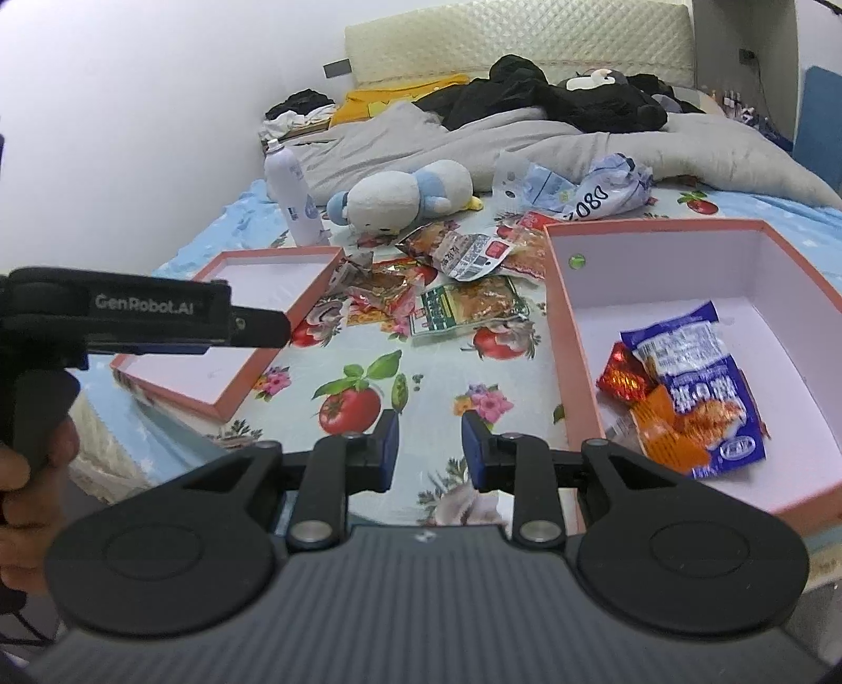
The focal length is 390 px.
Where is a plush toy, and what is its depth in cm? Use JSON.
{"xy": [387, 200], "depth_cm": 62.6}
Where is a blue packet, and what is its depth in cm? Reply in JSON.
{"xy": [682, 352], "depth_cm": 31.9}
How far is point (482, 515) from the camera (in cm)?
29.2
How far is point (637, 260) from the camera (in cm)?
40.9
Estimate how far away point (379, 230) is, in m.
0.675
